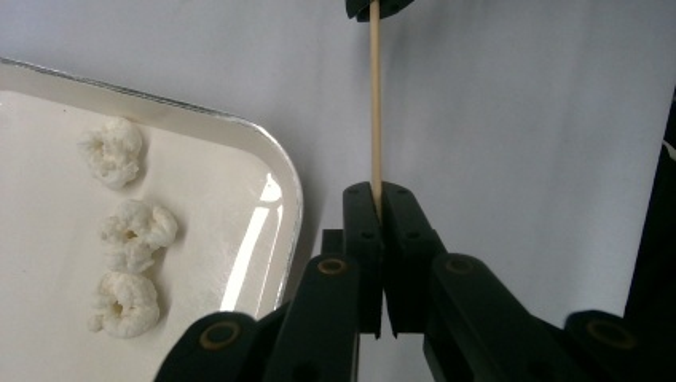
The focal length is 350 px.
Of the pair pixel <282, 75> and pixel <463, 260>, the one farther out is pixel <282, 75>.
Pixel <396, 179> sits 130 millimetres from the camera.
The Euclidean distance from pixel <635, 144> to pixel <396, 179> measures 90 millimetres.
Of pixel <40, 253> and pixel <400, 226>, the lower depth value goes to pixel <400, 226>.
